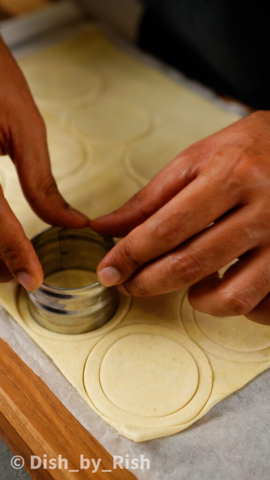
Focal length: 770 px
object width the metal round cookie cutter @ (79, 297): 5 cm
